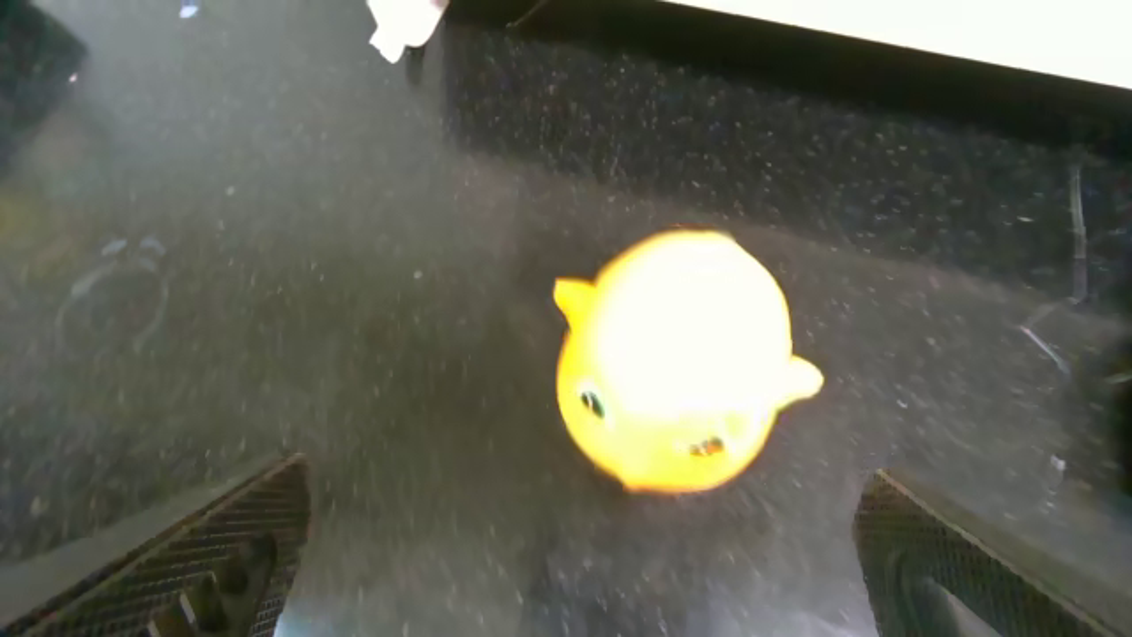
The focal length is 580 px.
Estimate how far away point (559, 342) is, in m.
0.284
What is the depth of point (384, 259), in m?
0.314
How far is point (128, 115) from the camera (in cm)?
37.7
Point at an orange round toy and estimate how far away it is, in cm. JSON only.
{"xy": [681, 370], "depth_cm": 13.5}
